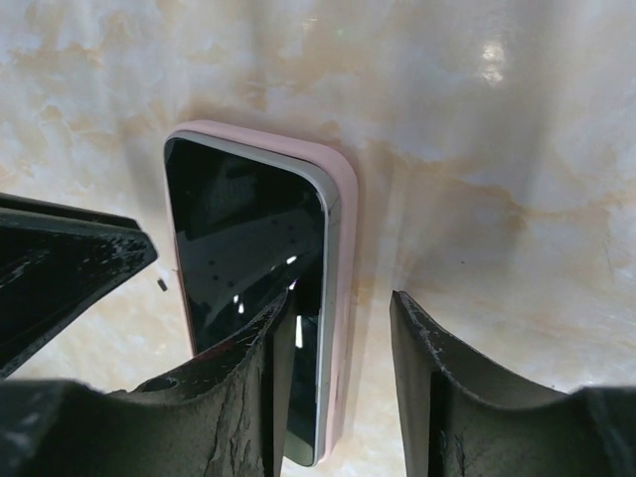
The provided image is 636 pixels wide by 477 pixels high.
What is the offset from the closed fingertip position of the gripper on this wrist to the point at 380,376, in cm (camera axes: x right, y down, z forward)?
(1.6, 3.5, 2.5)

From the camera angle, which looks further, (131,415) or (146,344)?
(146,344)

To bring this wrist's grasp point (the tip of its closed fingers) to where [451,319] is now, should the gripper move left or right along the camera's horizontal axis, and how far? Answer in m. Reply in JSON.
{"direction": "right", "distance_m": 0.037}

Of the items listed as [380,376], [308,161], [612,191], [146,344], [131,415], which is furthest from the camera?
[146,344]

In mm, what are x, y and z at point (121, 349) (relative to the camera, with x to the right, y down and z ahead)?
(-115, 66, 263)

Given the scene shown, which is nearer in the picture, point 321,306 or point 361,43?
point 361,43

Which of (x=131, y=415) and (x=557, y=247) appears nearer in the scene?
(x=131, y=415)

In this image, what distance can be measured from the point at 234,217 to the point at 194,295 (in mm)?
52

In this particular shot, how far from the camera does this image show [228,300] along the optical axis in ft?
0.57

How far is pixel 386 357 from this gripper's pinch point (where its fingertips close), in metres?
0.04

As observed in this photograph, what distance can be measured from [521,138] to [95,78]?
0.530 ft

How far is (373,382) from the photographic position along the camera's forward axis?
0.18 meters

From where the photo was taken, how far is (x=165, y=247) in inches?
7.98

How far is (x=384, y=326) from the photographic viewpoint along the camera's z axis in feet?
0.53

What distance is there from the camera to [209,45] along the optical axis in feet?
0.48

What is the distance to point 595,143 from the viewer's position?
0.341 feet

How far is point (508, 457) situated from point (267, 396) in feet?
0.18

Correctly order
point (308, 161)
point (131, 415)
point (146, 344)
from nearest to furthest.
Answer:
point (131, 415), point (308, 161), point (146, 344)

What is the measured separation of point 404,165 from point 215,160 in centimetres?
6.1

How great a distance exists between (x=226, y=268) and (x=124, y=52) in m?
0.09

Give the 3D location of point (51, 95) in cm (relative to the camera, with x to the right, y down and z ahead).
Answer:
(-11.5, -6.2, 19.5)

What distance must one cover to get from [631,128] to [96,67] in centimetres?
18.5

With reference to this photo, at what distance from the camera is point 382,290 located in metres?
0.15

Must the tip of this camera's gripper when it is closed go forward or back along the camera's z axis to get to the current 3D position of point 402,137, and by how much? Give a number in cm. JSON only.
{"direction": "back", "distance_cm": 2.1}

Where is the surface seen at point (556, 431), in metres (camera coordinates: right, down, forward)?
(0.021, 0.017, 0.036)

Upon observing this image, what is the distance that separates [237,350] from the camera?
0.306 ft

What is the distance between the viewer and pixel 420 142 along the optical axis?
126mm
